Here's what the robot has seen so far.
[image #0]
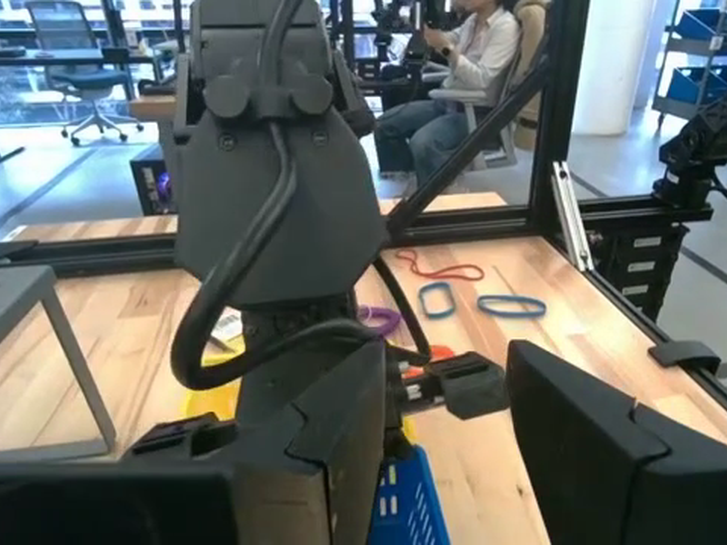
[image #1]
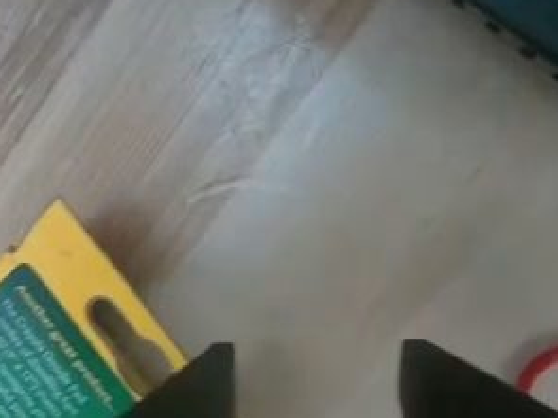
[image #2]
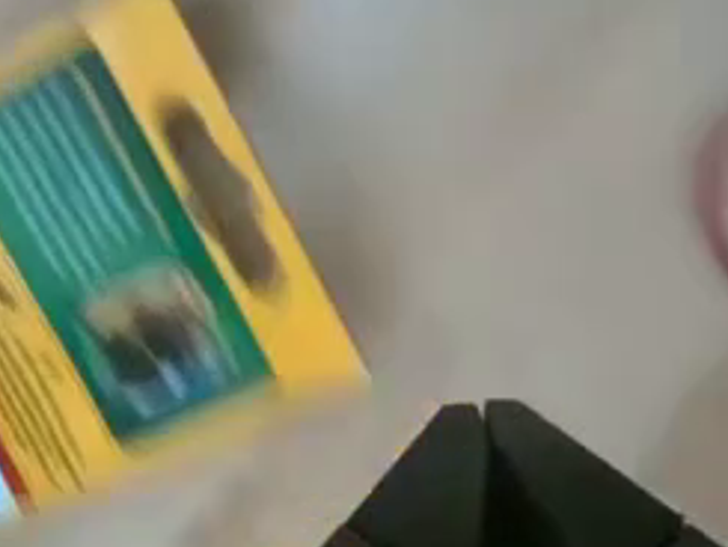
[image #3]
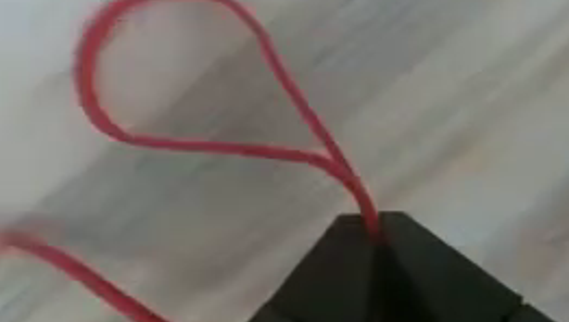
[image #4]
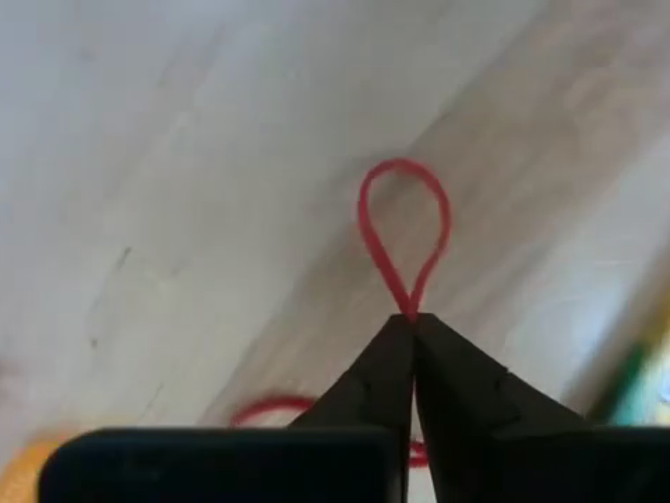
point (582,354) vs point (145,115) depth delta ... 1.0 inches
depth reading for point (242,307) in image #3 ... 5.0 inches
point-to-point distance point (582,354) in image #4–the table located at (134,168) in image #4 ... 5.1 inches
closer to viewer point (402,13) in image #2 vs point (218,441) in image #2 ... Point (402,13) in image #2
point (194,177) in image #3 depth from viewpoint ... 4.7 inches
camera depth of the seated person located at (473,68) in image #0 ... 76.5 inches
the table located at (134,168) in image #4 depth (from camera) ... 4.2 inches
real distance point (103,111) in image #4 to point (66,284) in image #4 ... 1.7 inches
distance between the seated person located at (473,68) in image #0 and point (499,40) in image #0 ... 5.7 inches
